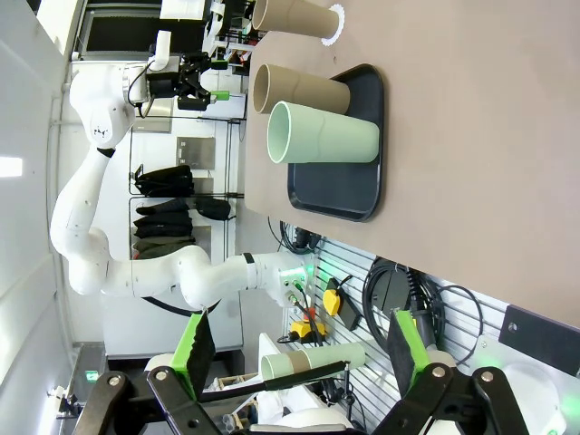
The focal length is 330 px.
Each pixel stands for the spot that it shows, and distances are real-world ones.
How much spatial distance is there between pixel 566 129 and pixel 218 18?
3.161m

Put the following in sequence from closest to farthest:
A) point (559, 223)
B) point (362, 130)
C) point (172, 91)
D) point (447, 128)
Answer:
1. point (559, 223)
2. point (447, 128)
3. point (362, 130)
4. point (172, 91)

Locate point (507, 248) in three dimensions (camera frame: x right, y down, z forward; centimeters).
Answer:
(23.0, 2.4, 29.6)

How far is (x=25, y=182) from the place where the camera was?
99.42 inches

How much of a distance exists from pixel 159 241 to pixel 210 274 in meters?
3.200

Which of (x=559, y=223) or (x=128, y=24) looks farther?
(x=128, y=24)

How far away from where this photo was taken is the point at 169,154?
395.8 cm

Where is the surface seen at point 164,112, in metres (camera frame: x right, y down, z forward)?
(-1.620, -1.453, 3.847)

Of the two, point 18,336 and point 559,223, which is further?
point 18,336

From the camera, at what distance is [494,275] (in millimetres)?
312

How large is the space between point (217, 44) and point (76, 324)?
391.9 cm

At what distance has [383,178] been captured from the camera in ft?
1.592

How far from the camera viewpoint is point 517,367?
37.1cm

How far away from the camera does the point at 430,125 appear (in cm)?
39.0

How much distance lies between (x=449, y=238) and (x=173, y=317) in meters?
4.344

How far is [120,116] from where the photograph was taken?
587 mm

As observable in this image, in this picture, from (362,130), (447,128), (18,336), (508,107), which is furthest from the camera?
(18,336)

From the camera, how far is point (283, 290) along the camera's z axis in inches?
39.45

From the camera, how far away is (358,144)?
46.5 cm

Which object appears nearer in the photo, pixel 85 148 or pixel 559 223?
pixel 559 223

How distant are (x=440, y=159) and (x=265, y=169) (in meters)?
0.646

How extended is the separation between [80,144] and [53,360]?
8.770 feet

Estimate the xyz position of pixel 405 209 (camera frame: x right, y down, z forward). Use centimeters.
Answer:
(16.1, -2.3, 44.4)
